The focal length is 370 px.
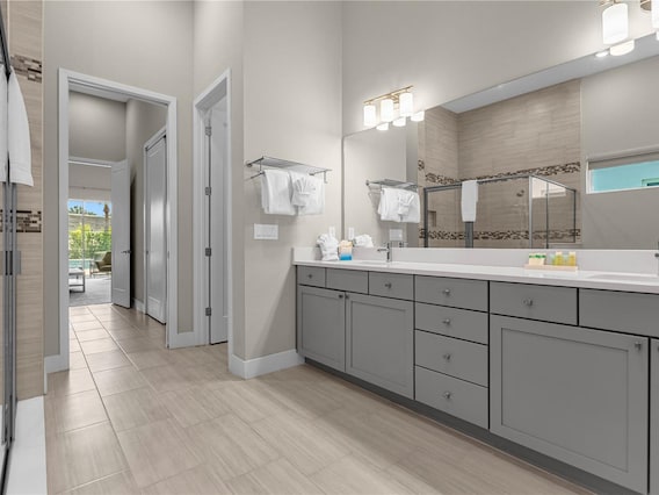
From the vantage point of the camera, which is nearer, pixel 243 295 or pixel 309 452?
pixel 309 452

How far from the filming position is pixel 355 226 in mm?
3187

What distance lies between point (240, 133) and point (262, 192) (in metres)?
0.47

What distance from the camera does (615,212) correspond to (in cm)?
176

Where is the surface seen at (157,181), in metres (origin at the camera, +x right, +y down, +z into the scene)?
(-2.04, -0.78, 4.47)

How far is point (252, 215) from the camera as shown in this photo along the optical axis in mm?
2743

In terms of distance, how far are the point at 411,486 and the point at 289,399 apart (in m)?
1.03

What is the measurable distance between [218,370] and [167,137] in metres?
2.15

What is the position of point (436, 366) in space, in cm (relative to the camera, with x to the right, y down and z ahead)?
(56, 62, 191)

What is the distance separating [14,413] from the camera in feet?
6.52

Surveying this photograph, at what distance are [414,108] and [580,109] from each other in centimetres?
113

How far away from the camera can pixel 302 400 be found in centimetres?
231

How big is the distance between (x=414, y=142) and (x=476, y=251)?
947 mm

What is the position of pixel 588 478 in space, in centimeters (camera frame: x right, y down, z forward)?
(103, 92, 143)

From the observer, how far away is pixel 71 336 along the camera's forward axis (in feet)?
12.9

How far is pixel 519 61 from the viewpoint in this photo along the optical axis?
214 cm

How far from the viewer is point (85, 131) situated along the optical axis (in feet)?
18.8

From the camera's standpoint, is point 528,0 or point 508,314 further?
point 528,0

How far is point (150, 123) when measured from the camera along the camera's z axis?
485 cm

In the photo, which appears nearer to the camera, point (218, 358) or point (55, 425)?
point (55, 425)

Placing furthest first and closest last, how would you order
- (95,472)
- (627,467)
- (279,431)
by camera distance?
(279,431), (95,472), (627,467)

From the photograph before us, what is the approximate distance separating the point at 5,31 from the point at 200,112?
5.95 ft

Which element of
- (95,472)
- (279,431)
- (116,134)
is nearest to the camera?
(95,472)
